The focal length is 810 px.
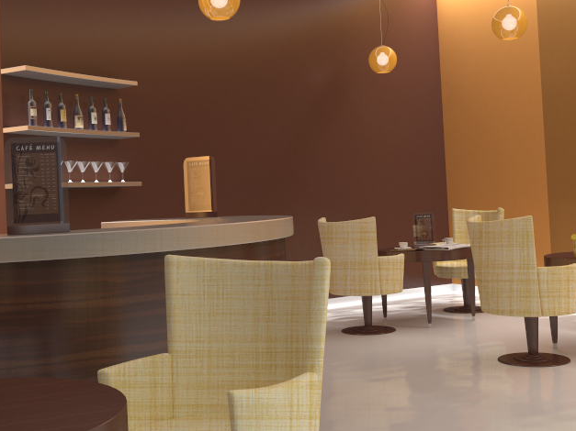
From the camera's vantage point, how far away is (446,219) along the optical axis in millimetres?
9838

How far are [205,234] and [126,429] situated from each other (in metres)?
1.53

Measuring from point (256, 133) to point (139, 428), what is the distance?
5.85m

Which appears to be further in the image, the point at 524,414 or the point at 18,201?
the point at 524,414

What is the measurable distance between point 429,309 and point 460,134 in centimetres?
298

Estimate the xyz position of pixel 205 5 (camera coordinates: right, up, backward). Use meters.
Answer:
(-0.57, 1.47, -5.59)

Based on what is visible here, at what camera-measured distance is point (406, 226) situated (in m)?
9.53

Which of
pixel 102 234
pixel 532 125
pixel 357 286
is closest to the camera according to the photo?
pixel 102 234

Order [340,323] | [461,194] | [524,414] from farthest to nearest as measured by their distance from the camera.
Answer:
[461,194] → [340,323] → [524,414]

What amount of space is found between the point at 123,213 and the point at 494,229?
324 cm

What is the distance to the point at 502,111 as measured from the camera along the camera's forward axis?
355 inches

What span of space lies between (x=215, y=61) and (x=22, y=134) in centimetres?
243

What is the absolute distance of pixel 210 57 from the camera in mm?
7953

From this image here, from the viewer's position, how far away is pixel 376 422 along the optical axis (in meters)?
4.38

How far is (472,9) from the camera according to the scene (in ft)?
30.5

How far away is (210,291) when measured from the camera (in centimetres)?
291

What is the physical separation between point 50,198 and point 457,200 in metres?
6.94

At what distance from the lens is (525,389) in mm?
4975

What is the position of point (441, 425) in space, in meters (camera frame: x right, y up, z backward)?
(0.78, -1.08, -4.29)

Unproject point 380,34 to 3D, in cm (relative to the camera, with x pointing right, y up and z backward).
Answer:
(107, 209, -936)

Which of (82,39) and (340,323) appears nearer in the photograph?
(82,39)

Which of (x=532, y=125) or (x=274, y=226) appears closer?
(x=274, y=226)

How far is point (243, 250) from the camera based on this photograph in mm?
3870
